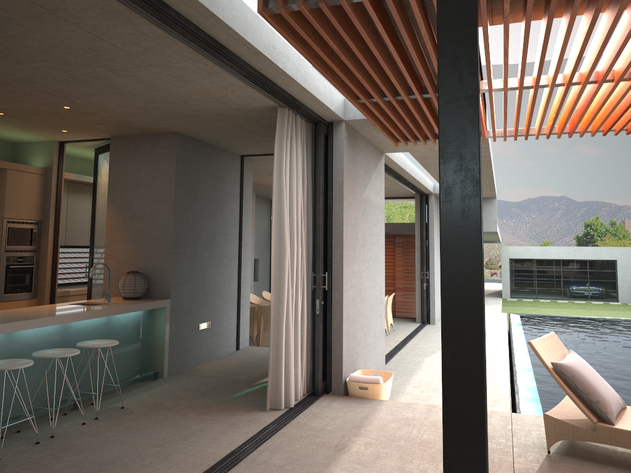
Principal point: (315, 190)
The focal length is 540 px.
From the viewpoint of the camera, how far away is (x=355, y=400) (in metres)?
5.57

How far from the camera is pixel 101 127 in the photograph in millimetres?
6541

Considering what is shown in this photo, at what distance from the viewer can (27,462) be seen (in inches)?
152

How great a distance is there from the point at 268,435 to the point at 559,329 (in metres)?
10.6

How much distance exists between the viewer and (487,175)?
10372mm

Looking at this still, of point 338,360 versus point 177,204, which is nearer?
point 338,360

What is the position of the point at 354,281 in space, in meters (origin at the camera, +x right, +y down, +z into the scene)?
(0.45, 1.06, 6.32)

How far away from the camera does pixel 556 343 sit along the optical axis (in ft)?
15.5

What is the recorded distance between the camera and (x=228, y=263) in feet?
26.0

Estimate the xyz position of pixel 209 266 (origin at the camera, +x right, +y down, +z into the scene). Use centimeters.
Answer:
(-144, 104, 744)

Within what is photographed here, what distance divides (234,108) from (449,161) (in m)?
4.19

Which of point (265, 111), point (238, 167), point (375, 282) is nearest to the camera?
point (265, 111)

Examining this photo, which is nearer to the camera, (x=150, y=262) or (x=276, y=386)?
(x=276, y=386)

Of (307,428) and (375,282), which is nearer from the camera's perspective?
(307,428)

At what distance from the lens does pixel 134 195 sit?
687cm

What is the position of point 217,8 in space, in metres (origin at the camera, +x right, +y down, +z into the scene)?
(-0.61, -1.13, 3.38)

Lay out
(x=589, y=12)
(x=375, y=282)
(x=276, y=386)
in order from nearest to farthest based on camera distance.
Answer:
1. (x=589, y=12)
2. (x=276, y=386)
3. (x=375, y=282)

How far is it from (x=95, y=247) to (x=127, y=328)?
1996 mm

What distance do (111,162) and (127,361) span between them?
2525 millimetres

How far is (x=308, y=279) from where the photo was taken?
5905 millimetres

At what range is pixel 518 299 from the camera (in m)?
28.8

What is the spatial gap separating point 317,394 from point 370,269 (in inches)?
76.0

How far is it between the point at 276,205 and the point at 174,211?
6.11 feet
